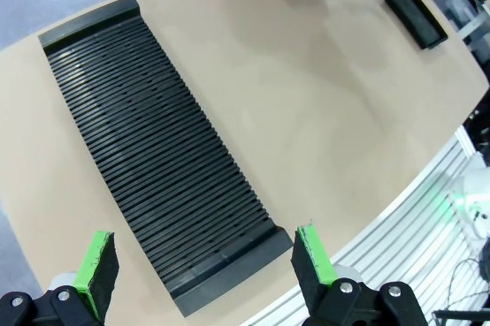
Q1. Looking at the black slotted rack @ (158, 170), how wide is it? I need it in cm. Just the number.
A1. 17.6

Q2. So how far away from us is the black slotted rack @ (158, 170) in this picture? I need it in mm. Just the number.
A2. 448

